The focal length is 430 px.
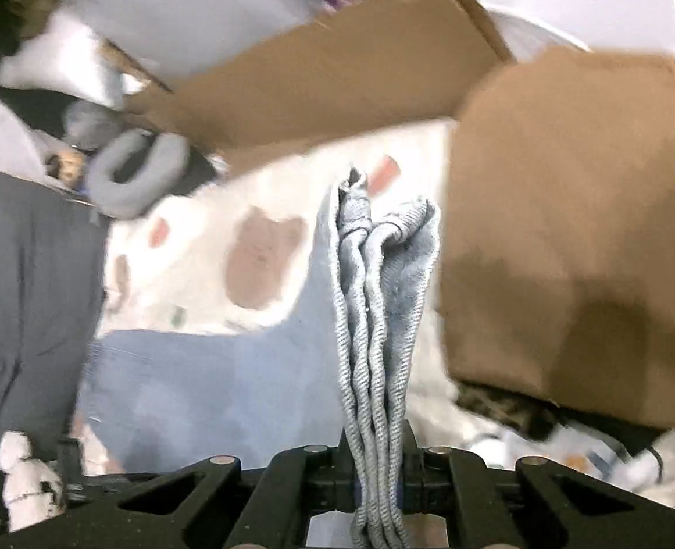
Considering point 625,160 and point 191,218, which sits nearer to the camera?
point 625,160

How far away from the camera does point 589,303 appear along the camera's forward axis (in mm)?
255

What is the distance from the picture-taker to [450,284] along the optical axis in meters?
0.342

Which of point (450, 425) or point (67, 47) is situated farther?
point (67, 47)

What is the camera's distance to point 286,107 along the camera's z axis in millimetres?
750

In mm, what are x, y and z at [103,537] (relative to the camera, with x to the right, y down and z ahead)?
(-39, 40, 51)

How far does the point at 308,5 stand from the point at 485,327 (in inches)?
24.60

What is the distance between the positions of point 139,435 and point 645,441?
27.93 inches

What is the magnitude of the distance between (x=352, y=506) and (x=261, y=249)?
61.7cm

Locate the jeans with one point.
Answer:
(377, 305)

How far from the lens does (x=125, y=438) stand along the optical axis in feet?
2.132

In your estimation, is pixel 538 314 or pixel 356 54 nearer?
pixel 538 314

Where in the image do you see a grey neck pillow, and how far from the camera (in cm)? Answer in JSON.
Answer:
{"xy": [139, 165], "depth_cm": 97.5}

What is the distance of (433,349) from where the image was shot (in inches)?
15.64

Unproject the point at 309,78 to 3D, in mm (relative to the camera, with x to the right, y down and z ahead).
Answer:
(-49, -309, 629)

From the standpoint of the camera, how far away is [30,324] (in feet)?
2.967

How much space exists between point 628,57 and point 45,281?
1.211 metres

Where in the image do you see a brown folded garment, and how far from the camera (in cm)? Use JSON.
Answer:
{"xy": [604, 236], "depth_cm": 25.4}

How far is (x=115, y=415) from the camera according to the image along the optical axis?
68.3 cm

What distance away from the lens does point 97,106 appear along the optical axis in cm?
90.2
